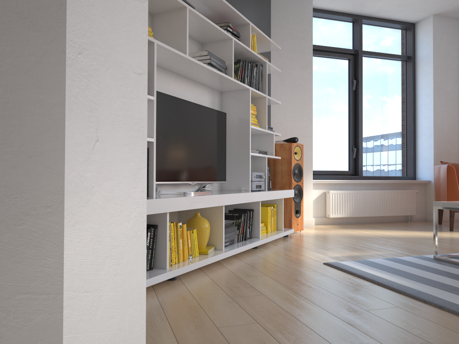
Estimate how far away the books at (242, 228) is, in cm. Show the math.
Opposite edges: (235, 212), (245, 239)
Physical span ~ 24.9 cm
Span in pixels = sqrt((245 - 235)**2 + (239 - 212)**2) = 29 px
Focal length ~ 400 px
Depth = focal length * physical span / span in pixels = 400 * 24.9 / 29 = 343.4 cm
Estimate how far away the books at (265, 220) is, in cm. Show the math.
Opposite edges: (266, 206), (266, 233)
Physical span ~ 27.0 cm
Span in pixels = 233 - 206 = 27 px
Depth = focal length * physical span / span in pixels = 400 * 27.0 / 27 = 400.0 cm
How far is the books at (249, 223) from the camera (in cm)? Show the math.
Opposite edges: (248, 209), (247, 238)
Physical span ~ 26.6 cm
Span in pixels = sqrt((248 - 247)**2 + (238 - 209)**2) = 29 px
Depth = focal length * physical span / span in pixels = 400 * 26.6 / 29 = 366.9 cm
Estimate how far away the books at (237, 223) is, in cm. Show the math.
Opposite edges: (239, 212), (239, 241)
Physical span ~ 25.2 cm
Span in pixels = 241 - 212 = 29 px
Depth = focal length * physical span / span in pixels = 400 * 25.2 / 29 = 347.6 cm
